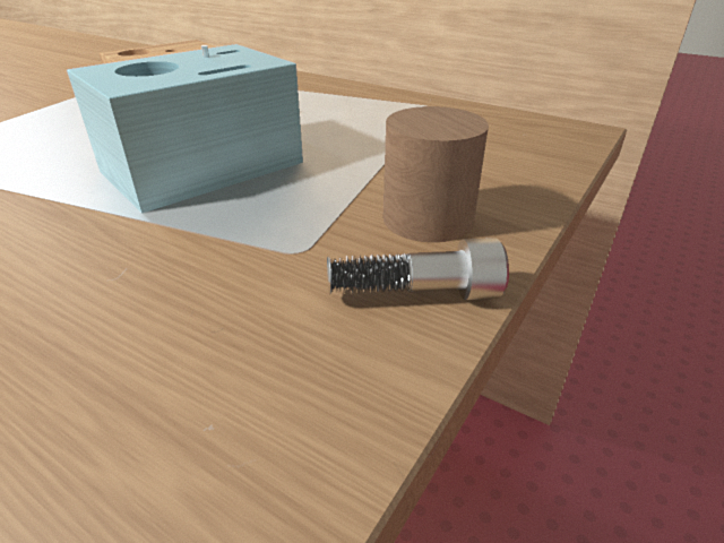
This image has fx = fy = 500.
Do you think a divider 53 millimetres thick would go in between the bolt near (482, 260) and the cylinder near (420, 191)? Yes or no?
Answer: no
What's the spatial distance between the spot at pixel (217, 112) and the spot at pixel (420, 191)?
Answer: approx. 152 millimetres
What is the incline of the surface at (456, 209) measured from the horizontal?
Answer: approx. 90 degrees
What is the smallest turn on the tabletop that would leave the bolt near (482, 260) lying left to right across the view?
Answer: approx. 4 degrees
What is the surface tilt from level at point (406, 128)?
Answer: approx. 1 degree
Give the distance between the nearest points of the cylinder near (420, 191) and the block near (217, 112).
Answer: approx. 98 millimetres
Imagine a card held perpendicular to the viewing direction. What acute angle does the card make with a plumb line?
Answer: approx. 35 degrees
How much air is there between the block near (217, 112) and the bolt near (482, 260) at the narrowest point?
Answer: approx. 145 millimetres
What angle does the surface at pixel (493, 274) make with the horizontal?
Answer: approx. 65 degrees
